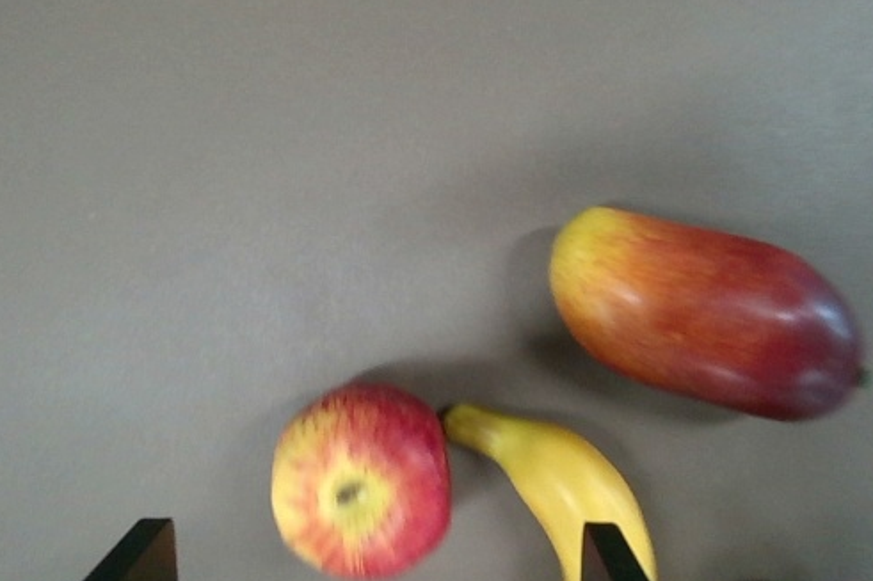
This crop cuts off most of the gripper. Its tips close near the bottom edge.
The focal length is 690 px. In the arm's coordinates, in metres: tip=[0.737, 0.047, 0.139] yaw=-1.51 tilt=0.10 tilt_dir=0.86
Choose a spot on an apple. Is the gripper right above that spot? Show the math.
Apple: at (363, 478)
Spot straight below the gripper: (408, 470)
Gap right in the image ≈ -0.015 m
Gap up in the image ≈ -0.003 m
Image right, in the arm's axes = (cos(yaw), sin(yaw)) = (cos(-1.51), sin(-1.51)) = (0.061, -0.998)
Image up, in the arm's axes = (-sin(yaw), cos(yaw)) = (0.998, 0.061)
Move = gap right × image right + gap up × image up = -0.015 × (0.061, -0.998) + (-0.003) × (0.998, 0.061) = (-0.004, 0.015) m
Target = tip + move = (0.737, 0.047) + (-0.004, 0.015) = (0.733, 0.062) m
Distance to move = √((-0.004)² + 0.015²) = 0.016 m
Lined up (within 0.02 m)? 0.016 < 0.02, so yes
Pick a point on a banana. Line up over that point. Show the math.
Banana: at (571, 487)
Spot straight below the gripper: (408, 470)
Gap right in the image ≈ 0.061 m
Gap up in the image ≈ -0.016 m
Image right, in the arm's axes = (cos(yaw), sin(yaw)) = (cos(-1.51), sin(-1.51)) = (0.061, -0.998)
Image up, in the arm's axes = (-sin(yaw), cos(yaw)) = (0.998, 0.061)
Move = gap right × image right + gap up × image up = 0.061 × (0.061, -0.998) + (-0.016) × (0.998, 0.061) = (-0.012, -0.062) m
Target = tip + move = (0.737, 0.047) + (-0.012, -0.062) = (0.725, -0.015) m
Distance to move = √((-0.012)² + (-0.062)²) = 0.063 m
Lined up before moving (within 0.02 m)? 0.063 ≥ 0.02, so no
